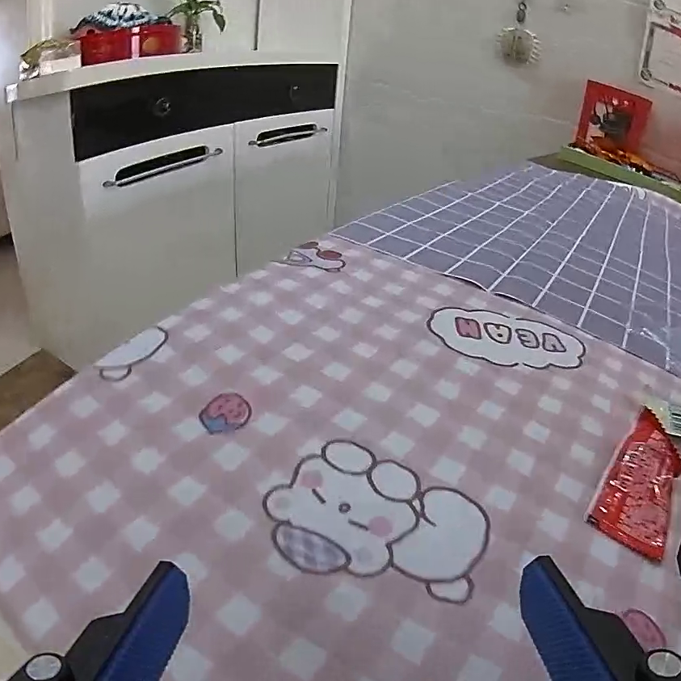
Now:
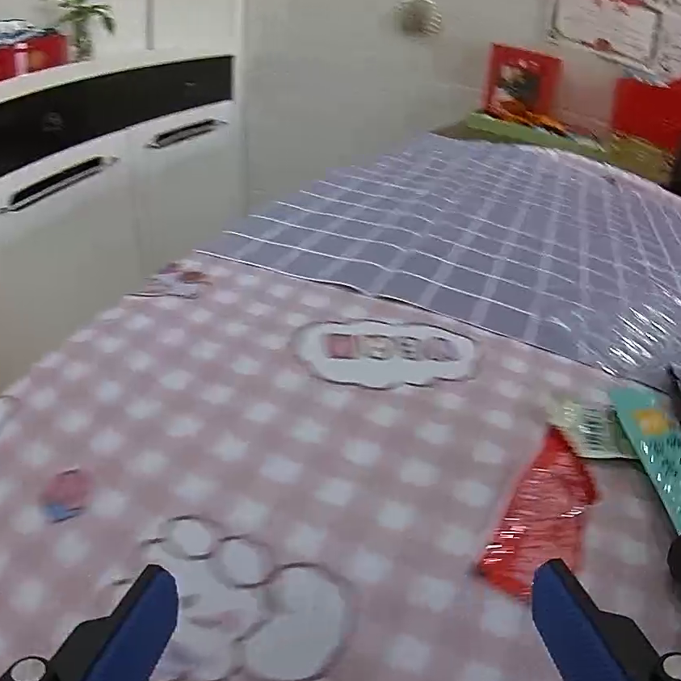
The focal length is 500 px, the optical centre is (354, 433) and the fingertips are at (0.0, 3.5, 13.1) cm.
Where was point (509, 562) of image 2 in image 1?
[614, 512]
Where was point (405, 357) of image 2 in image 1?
[522, 344]
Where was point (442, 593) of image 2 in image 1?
[561, 526]
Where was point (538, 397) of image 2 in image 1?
[632, 391]
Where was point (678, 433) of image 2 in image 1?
out of view
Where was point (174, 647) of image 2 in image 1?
[332, 542]
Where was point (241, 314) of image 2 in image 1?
[377, 291]
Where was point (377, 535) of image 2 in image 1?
[507, 475]
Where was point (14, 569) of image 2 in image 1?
[171, 469]
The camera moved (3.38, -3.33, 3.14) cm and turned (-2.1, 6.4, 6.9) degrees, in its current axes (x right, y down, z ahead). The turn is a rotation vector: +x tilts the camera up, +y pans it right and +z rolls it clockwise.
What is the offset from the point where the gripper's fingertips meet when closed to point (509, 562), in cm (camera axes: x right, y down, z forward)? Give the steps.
Same point in image 1: (614, 512)
Lens distortion: significant, but it mostly cancels in the depth
Corrected for the turn = (614, 512) rotated by (2.1, -6.4, -6.9) degrees = (552, 463)
Shift in y = 463 - 562 = -99 px
Pixels from centre = 463 - 433 = 30 px
Depth = (focal length * move down - pixels from centre * move ahead) / shift = (500 * (-3.33) - 30 * 3.14) / (-99) = (-1665 - 94.2) / (-99) = -1759.2 / (-99) = 17.8 cm
Right of the camera ~ 5.8 cm
Down from the camera ~ 4.8 cm
Offset = (right, down, depth) - fingertips = (5.8, 4.8, 17.8) - (0.0, 3.5, 13.1) = (5.8, 1.3, 4.7) cm
Is that point where the fingertips would close? no
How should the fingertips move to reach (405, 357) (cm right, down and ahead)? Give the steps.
Same point in image 1: (522, 344)
Lens distortion: too large to triangulate
Depth ~ 25.4 cm
Right of the camera = (x - centre x) * depth / focal length = (405 - 354) * 25.4 / 500 = 2.6 cm
Down from the camera = (y - centre y) * depth / focal length = (357 - 433) * 25.4 / 500 = -3.9 cm
Offset = (right, down, depth) - fingertips = (2.6, -3.9, 25.4) - (0.0, 3.5, 13.1) = (2.6, -7.4, 12.3) cm
Is that point where the fingertips would close? no
